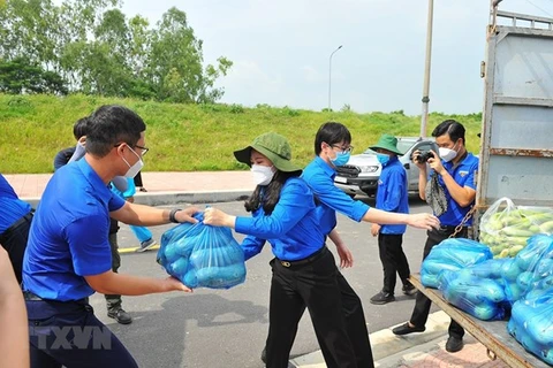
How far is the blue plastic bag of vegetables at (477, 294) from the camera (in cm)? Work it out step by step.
Endpoints: (441, 280), (506, 306)
Real size ≈ 33.9 cm
Apparent size = √((506 − 441)² + (306 − 280)²) = 70 px
Focal length ≈ 410 px
Depth = focal length × real size / apparent size = 410 × 33.9 / 70 = 198.6 cm
